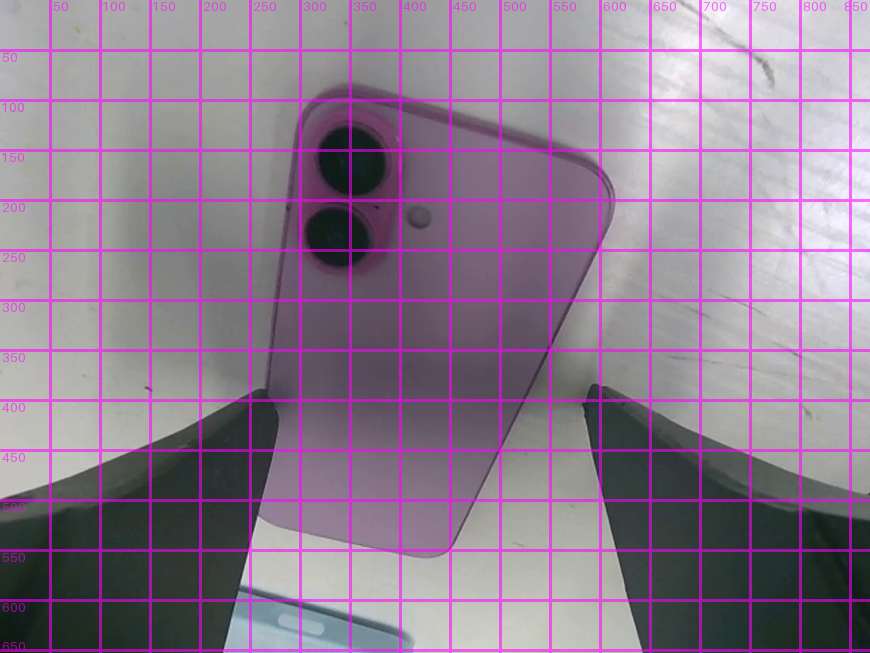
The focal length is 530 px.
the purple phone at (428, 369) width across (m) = 0.071
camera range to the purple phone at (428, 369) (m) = 0.143
